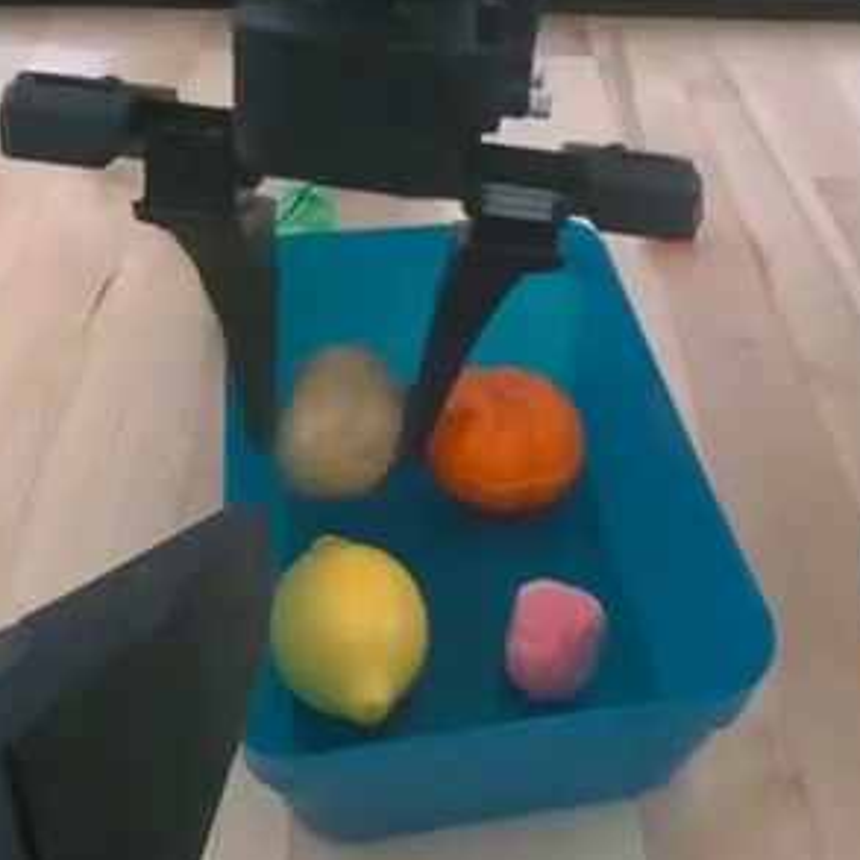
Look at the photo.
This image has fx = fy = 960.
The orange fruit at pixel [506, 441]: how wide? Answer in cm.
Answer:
4.9
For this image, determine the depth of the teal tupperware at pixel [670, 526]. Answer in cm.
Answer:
27.8
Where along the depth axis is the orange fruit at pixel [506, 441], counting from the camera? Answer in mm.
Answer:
303
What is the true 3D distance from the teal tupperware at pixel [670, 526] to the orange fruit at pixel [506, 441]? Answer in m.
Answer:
0.058
